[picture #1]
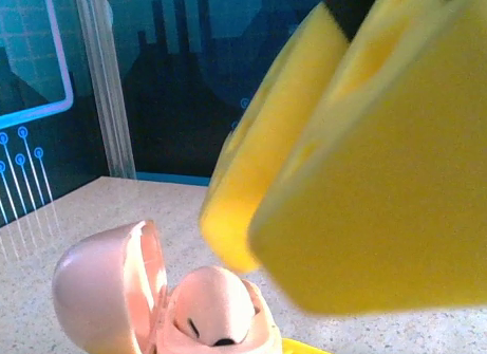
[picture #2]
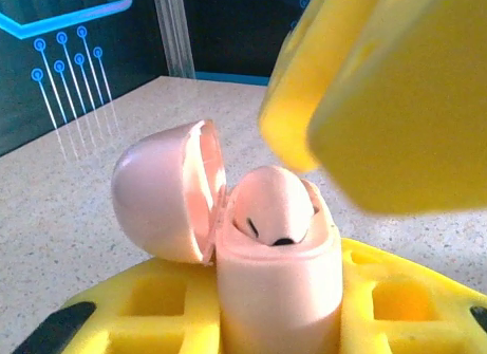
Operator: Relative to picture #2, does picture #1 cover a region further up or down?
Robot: up
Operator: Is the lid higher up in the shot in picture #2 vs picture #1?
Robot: yes
